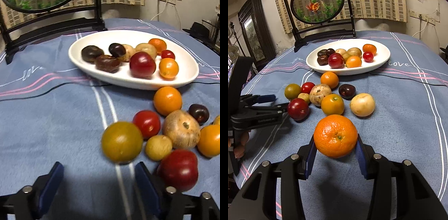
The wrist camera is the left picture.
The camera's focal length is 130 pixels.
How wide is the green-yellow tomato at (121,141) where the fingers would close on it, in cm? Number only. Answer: 3.7
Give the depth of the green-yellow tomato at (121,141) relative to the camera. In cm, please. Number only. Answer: 10.5
